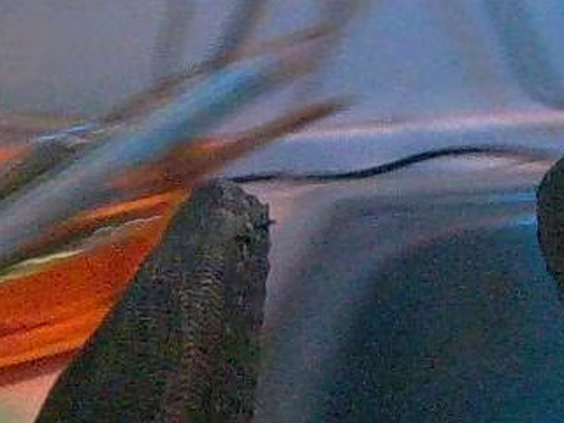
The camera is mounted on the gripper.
[request] Find the distance between pixel [561, 164] and the camera. Answer in a sentence.
[reply] I'd estimate 0.097 metres.
[request] I'd like the distance from the camera to pixel [331, 383]. Answer in a sentence.
[reply] Pixel [331, 383] sits about 0.289 metres away.
[request] Does pixel [378, 139] lie farther from the camera than pixel [354, 251]? True or false?
[reply] True
[request] Relative to pixel [243, 329], how far back does pixel [563, 129] sit? Tell me briefly.
[reply] Close to 0.386 metres.
[request] What is the Euclidean distance between pixel [378, 139] and pixel [331, 383]? Answer in a sentence.
[reply] I'd say 0.258 metres.
